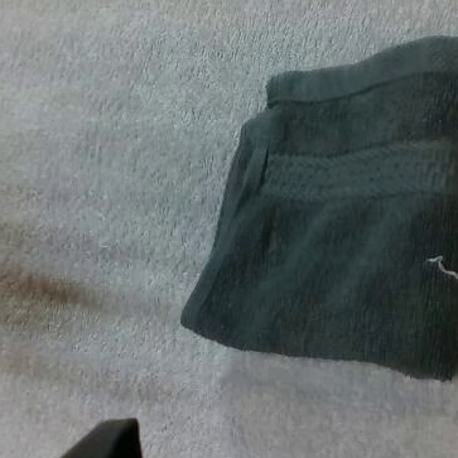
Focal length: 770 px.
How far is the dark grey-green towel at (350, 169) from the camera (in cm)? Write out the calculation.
Physical size: about 14.5 cm
Opposite edges: (322, 357), (367, 59)
Apparent size = sqrt((367 - 322)^2 + (357 - 59)^2) = 301 px
Depth = focal length * physical size / apparent size = 770 * 14.5 / 301 = 37.1 cm
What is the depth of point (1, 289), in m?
0.466
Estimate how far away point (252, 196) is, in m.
0.381
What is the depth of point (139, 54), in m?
0.460
